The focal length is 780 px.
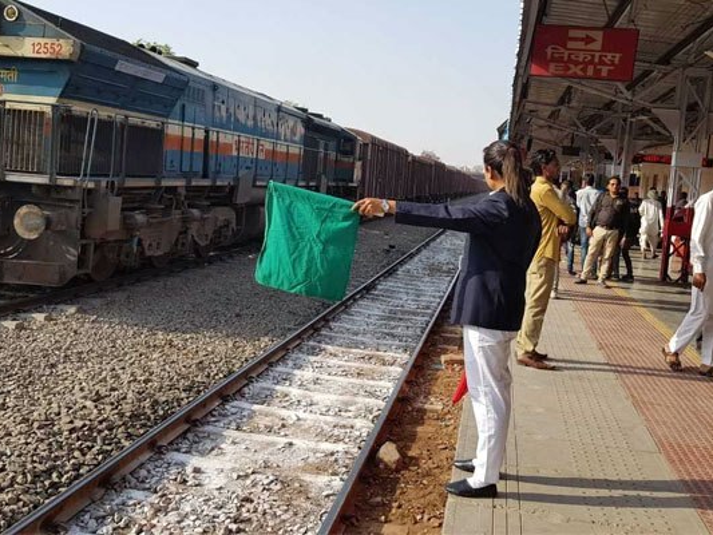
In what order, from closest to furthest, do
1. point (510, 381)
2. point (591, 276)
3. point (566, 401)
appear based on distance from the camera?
point (510, 381), point (566, 401), point (591, 276)

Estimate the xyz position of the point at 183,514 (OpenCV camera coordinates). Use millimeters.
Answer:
(-985, 1408, 4421)

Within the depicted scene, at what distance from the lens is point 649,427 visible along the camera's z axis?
586 centimetres

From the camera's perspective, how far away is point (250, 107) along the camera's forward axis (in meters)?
17.2

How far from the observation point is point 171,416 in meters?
5.83

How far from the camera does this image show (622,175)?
21853 millimetres

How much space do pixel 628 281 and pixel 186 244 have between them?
328 inches

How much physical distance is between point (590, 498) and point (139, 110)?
31.5 ft

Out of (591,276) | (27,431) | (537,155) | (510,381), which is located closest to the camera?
(510,381)

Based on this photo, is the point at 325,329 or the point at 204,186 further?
the point at 204,186

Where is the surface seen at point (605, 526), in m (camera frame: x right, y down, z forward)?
(1.32, 1.37, 4.15)

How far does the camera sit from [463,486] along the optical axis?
4456mm

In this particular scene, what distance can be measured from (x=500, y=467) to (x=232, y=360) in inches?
146

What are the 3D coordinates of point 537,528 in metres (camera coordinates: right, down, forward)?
(0.94, 1.36, 4.06)

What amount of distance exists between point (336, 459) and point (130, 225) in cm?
687

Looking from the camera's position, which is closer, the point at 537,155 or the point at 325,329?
the point at 537,155

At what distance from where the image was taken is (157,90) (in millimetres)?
12224

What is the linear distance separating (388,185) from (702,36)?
21346 mm

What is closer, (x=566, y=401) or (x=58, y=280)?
(x=566, y=401)

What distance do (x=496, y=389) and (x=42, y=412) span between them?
11.4 ft

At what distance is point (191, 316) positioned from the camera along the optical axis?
982 centimetres

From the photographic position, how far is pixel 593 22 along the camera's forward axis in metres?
14.5

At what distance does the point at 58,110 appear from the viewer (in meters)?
9.83
